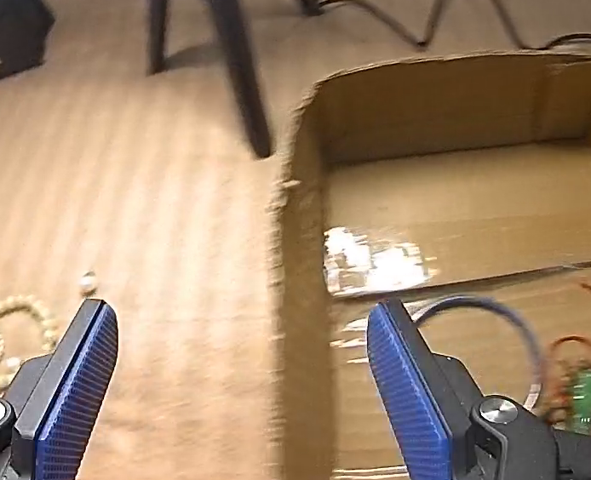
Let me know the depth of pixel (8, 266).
11.2 inches
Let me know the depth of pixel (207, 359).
9.5 inches
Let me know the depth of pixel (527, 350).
8.5 inches
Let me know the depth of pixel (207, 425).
8.9 inches
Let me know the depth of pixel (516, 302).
8.9 inches
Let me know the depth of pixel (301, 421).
7.1 inches
